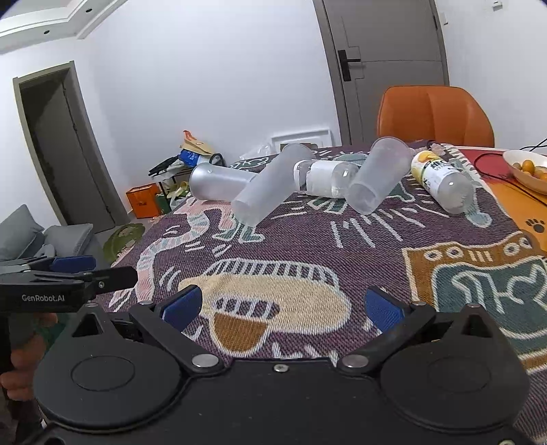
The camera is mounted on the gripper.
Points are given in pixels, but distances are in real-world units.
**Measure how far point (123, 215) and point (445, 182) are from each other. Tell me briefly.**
That's roughly 2.90 m.

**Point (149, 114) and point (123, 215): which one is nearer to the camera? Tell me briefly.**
Going with point (149, 114).

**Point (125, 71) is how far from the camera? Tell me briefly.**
About 1.69 m.

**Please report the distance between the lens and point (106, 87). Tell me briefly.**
It's 1.80 m away.

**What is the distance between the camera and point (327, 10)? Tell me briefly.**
Around 1.22 m.

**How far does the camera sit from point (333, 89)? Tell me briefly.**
About 1.54 m.

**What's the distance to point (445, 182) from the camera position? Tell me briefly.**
Somewhere near 0.30 m.

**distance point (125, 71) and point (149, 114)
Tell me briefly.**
Just about 0.53 m.

